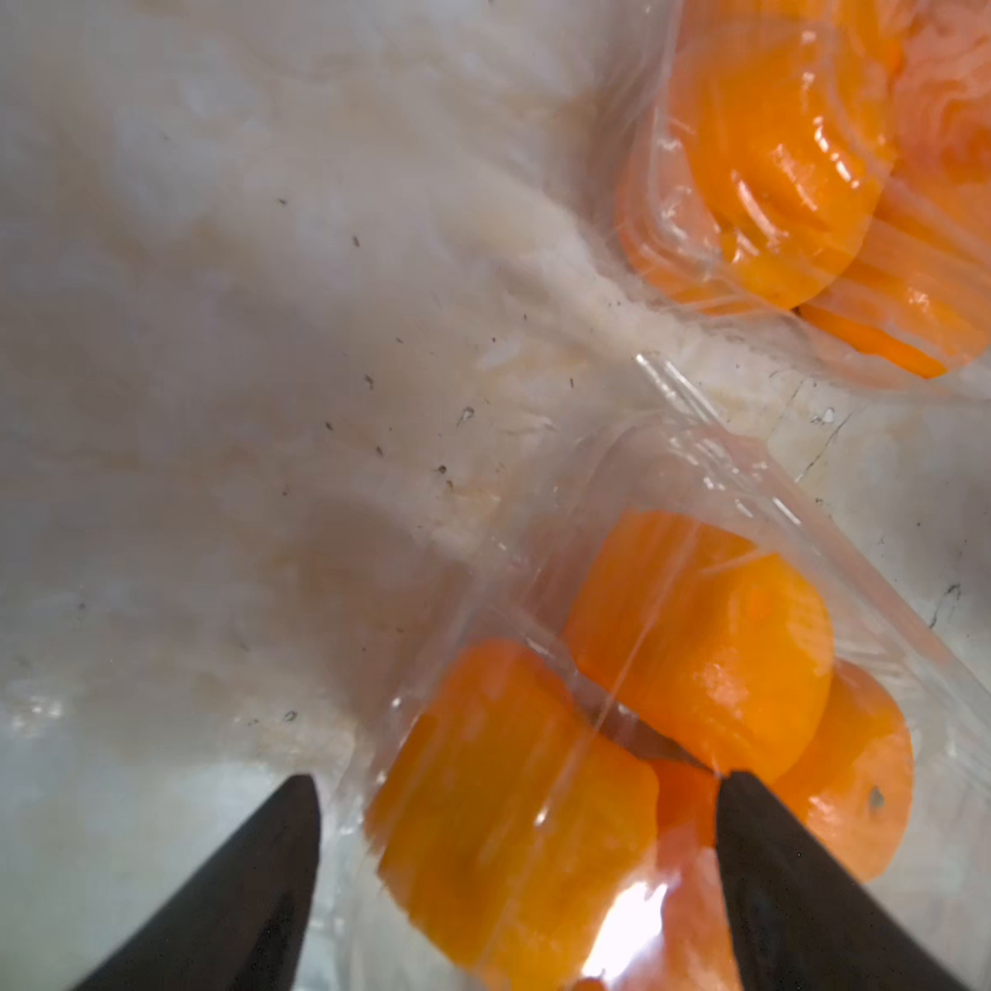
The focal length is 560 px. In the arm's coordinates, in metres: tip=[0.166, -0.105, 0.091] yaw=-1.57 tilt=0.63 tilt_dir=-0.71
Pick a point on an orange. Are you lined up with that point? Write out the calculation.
Orange: pixel (514, 814)
Going straight down, the gripper lands at: (399, 664)
Gap right in the image ~ 0.010 m
Gap up in the image ~ -0.015 m
Image right, in the arm's axes = (cos(yaw), sin(yaw)) = (cos(-1.57), sin(-1.57)) = (0.001, -1.000)
Image up, in the arm's axes = (-sin(yaw), cos(yaw)) = (1.000, 0.001)
Move = gap right * image right + gap up * image up = 0.010 * (0.001, -1.000) + (-0.015) * (1.000, 0.001) = (-0.015, -0.010) m
Goal = tip + move = (0.166, -0.105) + (-0.015, -0.010) = (0.151, -0.115) m
Length of the move = sqrt((-0.015)**2 + (-0.010)**2) = 0.018 m
Lined up (within 0.02 m)? 0.018 < 0.02, so yes
